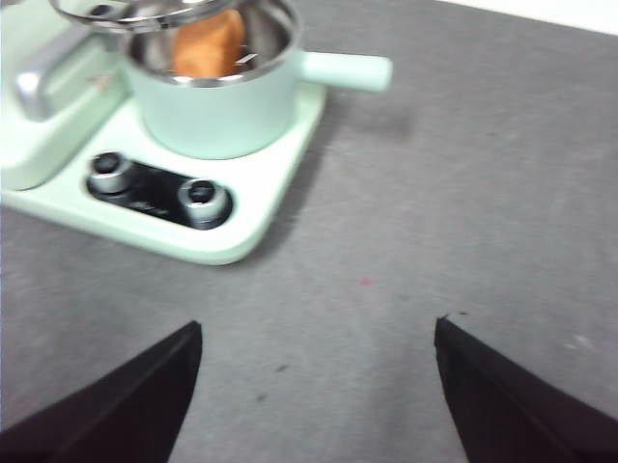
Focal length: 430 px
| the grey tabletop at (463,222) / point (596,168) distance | 18.8 centimeters |
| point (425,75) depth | 58.1 centimeters |
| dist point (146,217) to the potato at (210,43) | 15.5 centimeters |
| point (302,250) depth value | 41.3 centimeters |
